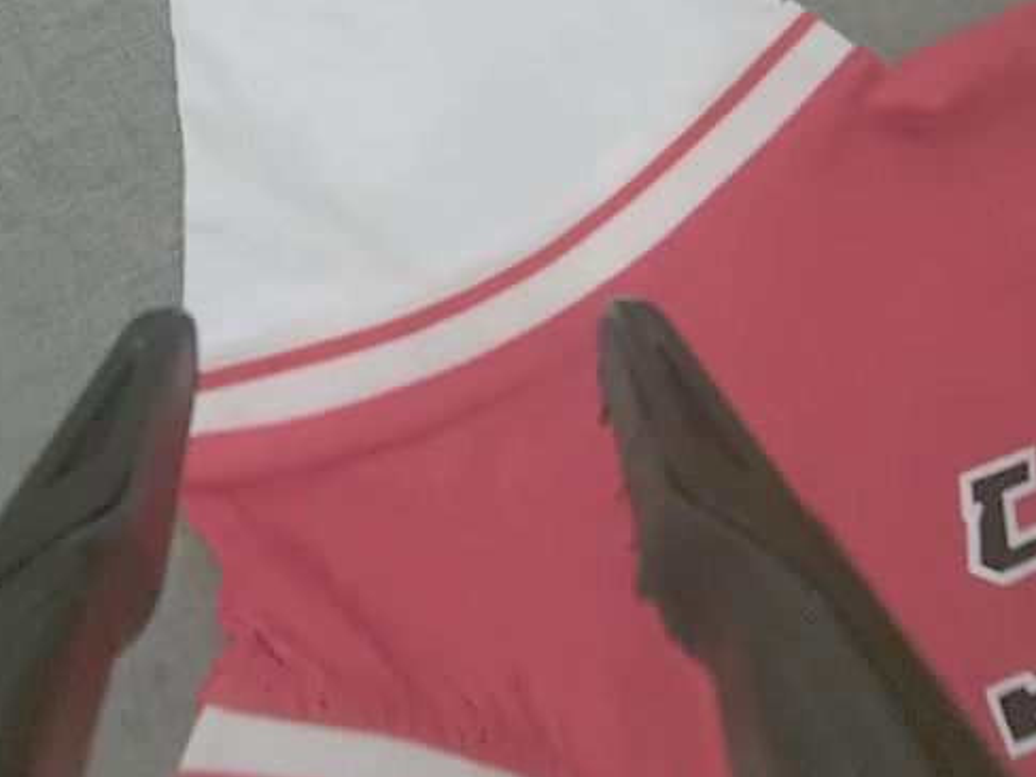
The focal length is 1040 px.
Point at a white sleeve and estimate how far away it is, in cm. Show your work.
Position in the image: (434, 71)
Opposite edges: (182, 122), (708, 107)
Span in pixels = sqrt((708 - 182)**2 + (122 - 107)**2) = 526 px
True span ~ 11.7 cm
Distance = focal length * true span / span in pixels = 1040 * 11.7 / 526 = 23.1 cm
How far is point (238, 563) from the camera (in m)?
0.186
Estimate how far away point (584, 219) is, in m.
0.220
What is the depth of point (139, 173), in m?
0.220
